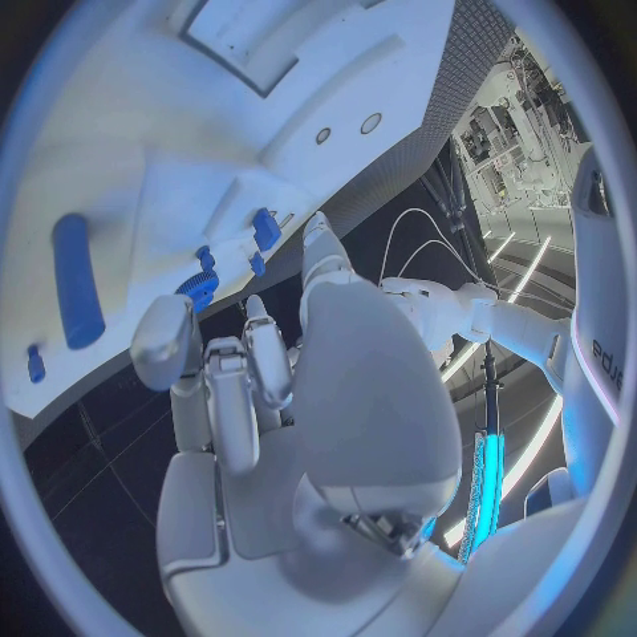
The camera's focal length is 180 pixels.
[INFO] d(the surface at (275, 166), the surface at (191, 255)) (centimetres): 9.7
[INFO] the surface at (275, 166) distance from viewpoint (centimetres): 10.6
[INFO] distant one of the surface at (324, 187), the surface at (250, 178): surface at (324, 187)
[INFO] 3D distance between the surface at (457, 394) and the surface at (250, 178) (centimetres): 405.9
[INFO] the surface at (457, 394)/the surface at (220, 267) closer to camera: surface at (220, 267)
